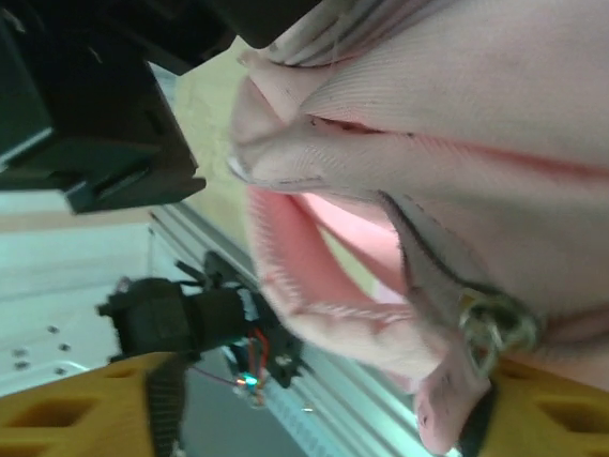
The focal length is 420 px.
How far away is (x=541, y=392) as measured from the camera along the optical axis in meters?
0.071

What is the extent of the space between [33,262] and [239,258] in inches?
12.64

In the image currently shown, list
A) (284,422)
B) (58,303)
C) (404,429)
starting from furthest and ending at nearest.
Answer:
(58,303), (284,422), (404,429)

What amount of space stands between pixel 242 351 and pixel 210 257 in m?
0.138

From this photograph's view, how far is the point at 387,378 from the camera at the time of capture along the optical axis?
33.4cm

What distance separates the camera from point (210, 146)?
1.739 feet

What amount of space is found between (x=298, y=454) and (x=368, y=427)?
0.407 feet

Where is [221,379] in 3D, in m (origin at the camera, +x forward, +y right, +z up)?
(0.550, -0.108, -0.196)

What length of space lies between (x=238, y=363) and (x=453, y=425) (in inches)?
16.66

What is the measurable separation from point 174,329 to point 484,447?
35.8 cm

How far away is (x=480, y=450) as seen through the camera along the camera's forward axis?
2.64 inches

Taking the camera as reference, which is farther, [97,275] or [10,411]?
[97,275]

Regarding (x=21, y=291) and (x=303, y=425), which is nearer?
(x=303, y=425)

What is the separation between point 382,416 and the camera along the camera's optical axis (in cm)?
34.4

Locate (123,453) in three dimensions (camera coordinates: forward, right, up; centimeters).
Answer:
(7.4, -3.2, -3.9)

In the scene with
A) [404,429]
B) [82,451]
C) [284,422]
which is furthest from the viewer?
[284,422]

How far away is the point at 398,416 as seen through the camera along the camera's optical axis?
0.330m

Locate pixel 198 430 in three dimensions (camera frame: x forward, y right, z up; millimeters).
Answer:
(644, -161, -308)

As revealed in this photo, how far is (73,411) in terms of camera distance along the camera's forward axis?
74 mm

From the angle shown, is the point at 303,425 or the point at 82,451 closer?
the point at 82,451

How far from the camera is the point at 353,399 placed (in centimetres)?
36.9

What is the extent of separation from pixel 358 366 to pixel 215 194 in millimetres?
283

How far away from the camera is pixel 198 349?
40.2cm
